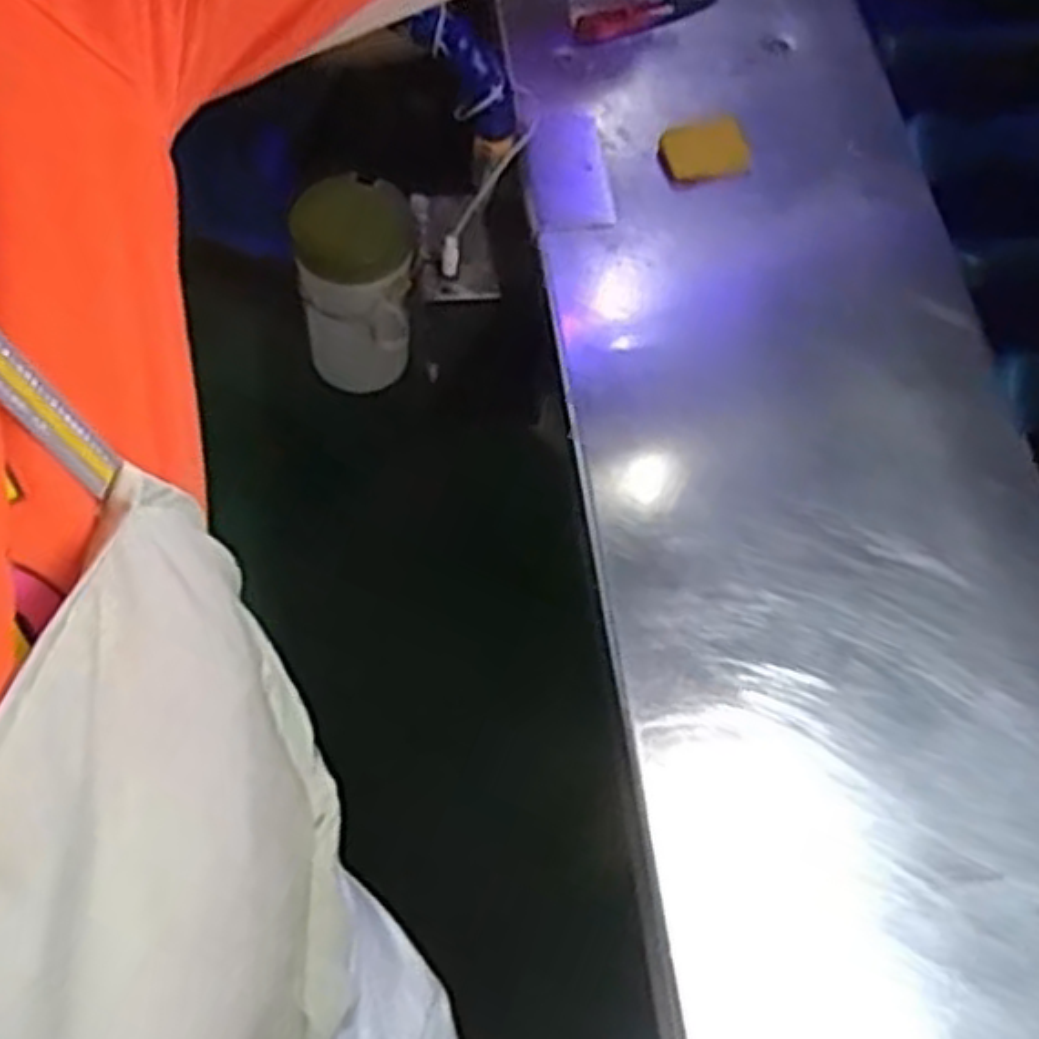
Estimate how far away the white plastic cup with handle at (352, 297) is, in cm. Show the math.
Opposite edges: (344, 174), (377, 392)
True size ≈ 14.5 cm
Size in pixels = √((377 - 344)² + (392 - 174)²) = 220 px
Focal length ≈ 1230 px
Depth = focal length · true size / size in pixels = 1230 · 14.5 / 220 = 81.1 cm
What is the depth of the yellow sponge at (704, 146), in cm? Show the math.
Opposite edges: (657, 160), (748, 141)
True size ≈ 5.6 cm
Size in pixels = √((748 - 657)² + (160 - 141)²) = 93 px
Depth = focal length · true size / size in pixels = 1230 · 5.6 / 93 = 74.1 cm
